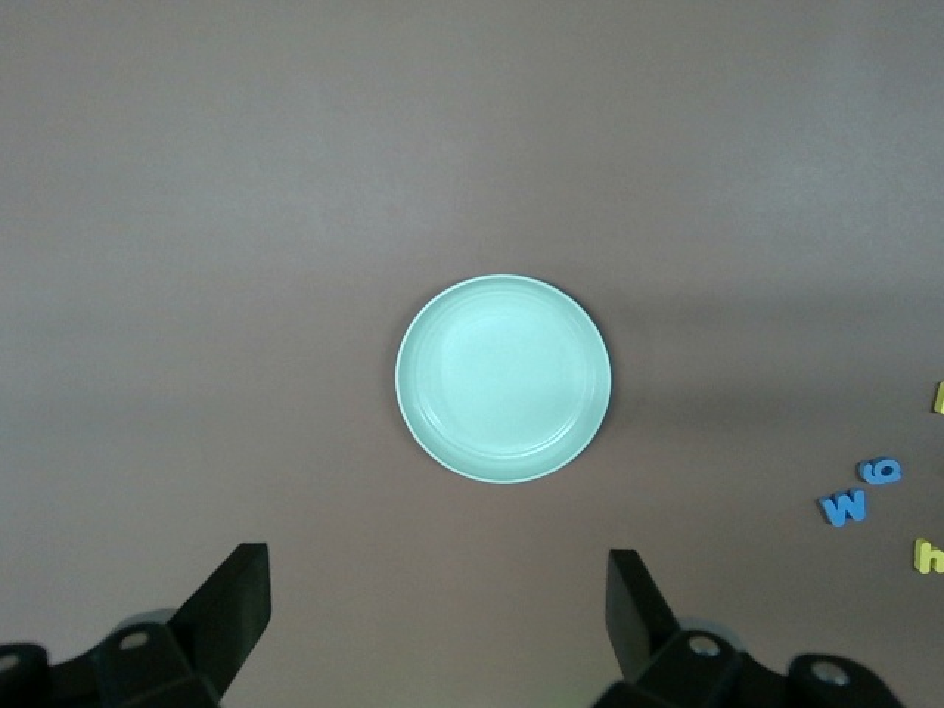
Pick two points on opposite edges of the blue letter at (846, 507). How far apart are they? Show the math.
Real span ≈ 4.0 cm
Opposite edges: (823, 514), (864, 502)
Span in pixels = √((864 - 823)² + (514 - 502)²) = 43 px
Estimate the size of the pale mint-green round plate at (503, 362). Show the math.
Real span ≈ 20.0 cm
Opposite edges: (396, 379), (609, 379)
Span in pixels = 609 - 396 = 213 px
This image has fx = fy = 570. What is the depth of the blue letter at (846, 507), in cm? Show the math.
Distance = focal length · real span / span in pixels = 570 · 4.0 / 43 = 53.0 cm
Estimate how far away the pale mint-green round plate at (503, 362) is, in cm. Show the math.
Distance = focal length · real span / span in pixels = 570 · 20.0 / 213 = 53.5 cm
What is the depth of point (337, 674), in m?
0.641
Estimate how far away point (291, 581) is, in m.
0.620
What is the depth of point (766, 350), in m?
0.534
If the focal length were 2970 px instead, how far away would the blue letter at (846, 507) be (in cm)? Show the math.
Distance = focal length · real span / span in pixels = 2970 · 4.0 / 43 = 276.3 cm
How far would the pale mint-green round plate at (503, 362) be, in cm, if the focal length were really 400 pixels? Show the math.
Distance = focal length · real span / span in pixels = 400 · 20.0 / 213 = 37.6 cm
